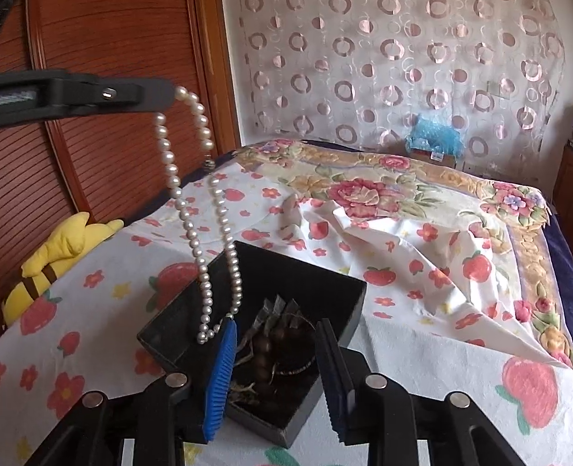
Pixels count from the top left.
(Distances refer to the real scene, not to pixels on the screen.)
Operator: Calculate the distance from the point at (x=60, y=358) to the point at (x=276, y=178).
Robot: Around 98.4 cm.
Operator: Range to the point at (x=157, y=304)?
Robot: Around 27.7 cm.
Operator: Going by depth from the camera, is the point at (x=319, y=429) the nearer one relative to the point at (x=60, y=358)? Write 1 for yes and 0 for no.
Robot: 1
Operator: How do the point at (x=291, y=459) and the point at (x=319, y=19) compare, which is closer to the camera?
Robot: The point at (x=291, y=459).
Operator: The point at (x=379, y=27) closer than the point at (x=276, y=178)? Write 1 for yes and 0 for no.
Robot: 0
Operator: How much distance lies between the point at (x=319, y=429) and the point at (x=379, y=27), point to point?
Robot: Around 198.1 cm.
